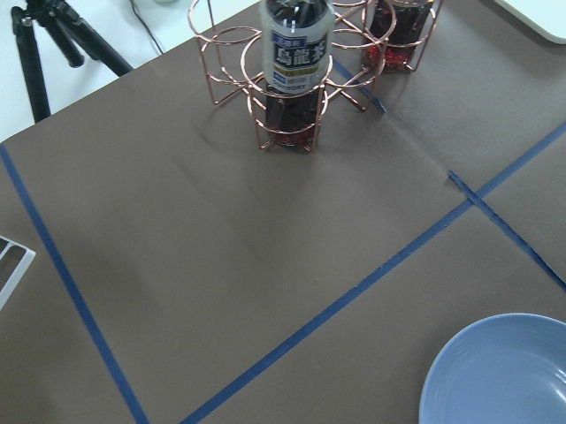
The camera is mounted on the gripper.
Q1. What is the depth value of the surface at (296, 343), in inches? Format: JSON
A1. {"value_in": 15.6}

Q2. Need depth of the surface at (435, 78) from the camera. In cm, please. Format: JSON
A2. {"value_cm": 51.6}

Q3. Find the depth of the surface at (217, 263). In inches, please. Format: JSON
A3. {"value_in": 16.9}

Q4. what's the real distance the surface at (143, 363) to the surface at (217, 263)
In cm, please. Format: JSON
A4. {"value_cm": 11.7}

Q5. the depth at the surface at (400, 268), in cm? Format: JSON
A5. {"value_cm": 42.2}

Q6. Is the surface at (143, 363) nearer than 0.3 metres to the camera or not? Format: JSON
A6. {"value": false}

